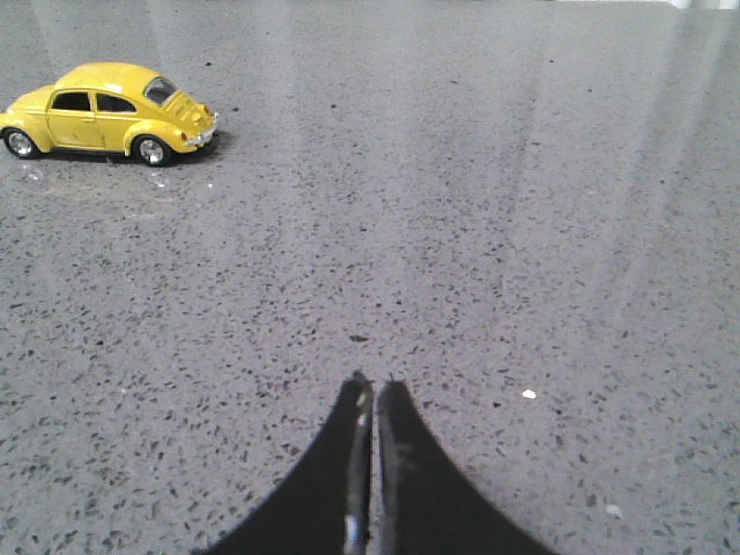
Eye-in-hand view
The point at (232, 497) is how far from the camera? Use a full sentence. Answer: Looking through the camera, the point at (232, 497) is about 14.5 cm away.
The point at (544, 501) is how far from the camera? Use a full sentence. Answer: Looking through the camera, the point at (544, 501) is about 14.5 cm away.
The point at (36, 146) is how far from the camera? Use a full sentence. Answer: Looking through the camera, the point at (36, 146) is about 29.4 cm away.
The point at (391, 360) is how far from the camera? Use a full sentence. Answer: Looking through the camera, the point at (391, 360) is about 18.3 cm away.
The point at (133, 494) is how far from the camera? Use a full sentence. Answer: Looking through the camera, the point at (133, 494) is about 14.6 cm away.
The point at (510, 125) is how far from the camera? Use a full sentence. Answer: Looking through the camera, the point at (510, 125) is about 33.4 cm away.
